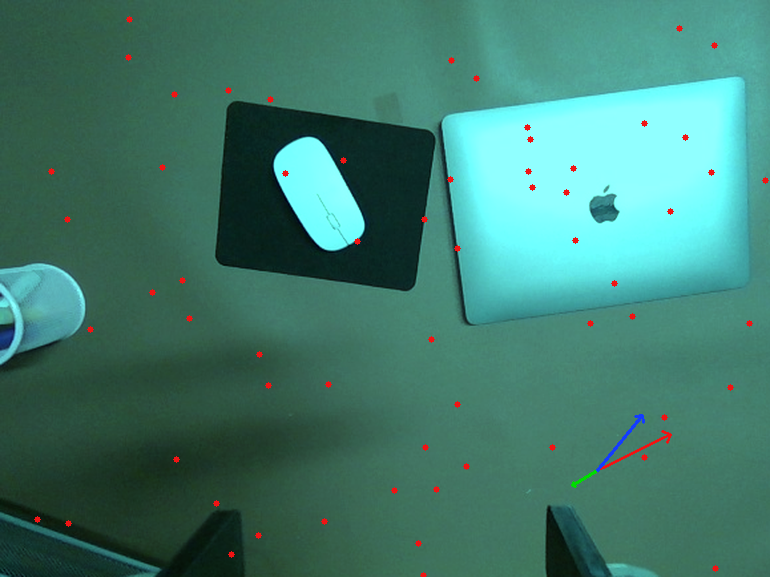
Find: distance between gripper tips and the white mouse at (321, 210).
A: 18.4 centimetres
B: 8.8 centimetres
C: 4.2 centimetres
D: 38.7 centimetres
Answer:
D
